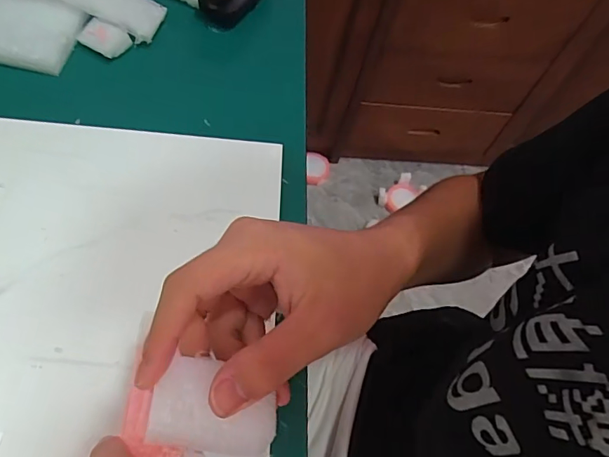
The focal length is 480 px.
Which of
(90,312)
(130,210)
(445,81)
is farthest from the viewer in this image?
(445,81)

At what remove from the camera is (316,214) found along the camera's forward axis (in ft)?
4.53

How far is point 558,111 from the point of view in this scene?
121.0 centimetres

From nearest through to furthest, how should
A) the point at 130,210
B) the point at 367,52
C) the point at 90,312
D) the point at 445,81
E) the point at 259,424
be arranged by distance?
the point at 259,424 < the point at 90,312 < the point at 130,210 < the point at 367,52 < the point at 445,81

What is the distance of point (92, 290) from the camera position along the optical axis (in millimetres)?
349

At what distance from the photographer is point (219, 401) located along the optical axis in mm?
192

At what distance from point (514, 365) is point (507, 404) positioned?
0.071 feet

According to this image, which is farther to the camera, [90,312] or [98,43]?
[98,43]

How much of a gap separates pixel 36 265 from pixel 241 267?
0.747 ft

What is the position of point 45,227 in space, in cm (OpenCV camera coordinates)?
(-20.7, -0.1, 36.5)

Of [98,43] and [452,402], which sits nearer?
[452,402]

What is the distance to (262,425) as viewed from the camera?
20.4 centimetres

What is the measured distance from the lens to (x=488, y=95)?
1267 mm

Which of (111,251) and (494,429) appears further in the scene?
(111,251)

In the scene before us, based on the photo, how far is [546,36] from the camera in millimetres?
1111

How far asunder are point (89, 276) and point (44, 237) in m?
0.05

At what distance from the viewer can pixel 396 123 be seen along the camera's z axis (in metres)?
1.33

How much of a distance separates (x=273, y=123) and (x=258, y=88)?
46 mm

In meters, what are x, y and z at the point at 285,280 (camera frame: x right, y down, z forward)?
(-0.009, 0.023, 0.219)

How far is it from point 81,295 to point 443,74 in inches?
42.61

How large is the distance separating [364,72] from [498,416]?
1.01 metres

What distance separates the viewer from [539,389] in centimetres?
25.3

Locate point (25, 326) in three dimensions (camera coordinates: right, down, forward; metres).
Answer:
(-0.197, 0.069, 0.327)
